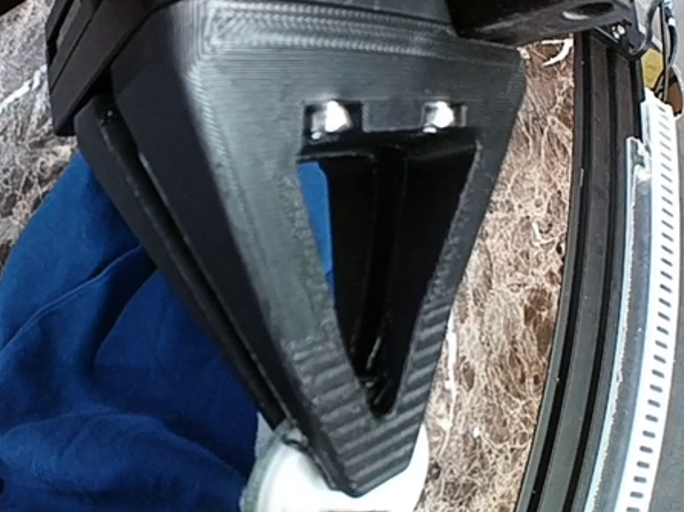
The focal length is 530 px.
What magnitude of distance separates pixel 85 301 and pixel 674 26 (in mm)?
571

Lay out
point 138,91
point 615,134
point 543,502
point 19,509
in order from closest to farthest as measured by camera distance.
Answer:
point 138,91, point 19,509, point 543,502, point 615,134

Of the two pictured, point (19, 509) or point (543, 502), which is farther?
point (543, 502)

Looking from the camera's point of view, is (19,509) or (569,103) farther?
(569,103)

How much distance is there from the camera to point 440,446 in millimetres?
268

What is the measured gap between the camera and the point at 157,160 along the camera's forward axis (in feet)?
0.202

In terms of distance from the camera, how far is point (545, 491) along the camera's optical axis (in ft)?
0.927

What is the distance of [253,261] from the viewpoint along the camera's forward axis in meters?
0.062

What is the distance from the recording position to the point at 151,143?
0.060m

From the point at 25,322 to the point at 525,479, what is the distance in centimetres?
27.8

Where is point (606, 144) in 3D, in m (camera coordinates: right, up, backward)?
(0.208, 0.085, -0.371)

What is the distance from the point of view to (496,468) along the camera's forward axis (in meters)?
0.276

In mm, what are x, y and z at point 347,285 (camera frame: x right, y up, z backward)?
(1, -6, -98)

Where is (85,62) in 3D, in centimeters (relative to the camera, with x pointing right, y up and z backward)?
(-3.7, 2.9, -6.8)

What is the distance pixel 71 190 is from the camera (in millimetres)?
221

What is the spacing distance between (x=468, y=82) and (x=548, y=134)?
12.12 inches

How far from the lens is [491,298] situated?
30.0 cm

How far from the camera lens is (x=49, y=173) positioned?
234 mm

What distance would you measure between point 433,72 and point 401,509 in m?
0.079

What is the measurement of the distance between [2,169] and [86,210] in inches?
2.35

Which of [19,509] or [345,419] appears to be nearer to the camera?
[345,419]

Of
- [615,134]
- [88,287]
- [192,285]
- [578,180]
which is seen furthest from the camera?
[615,134]
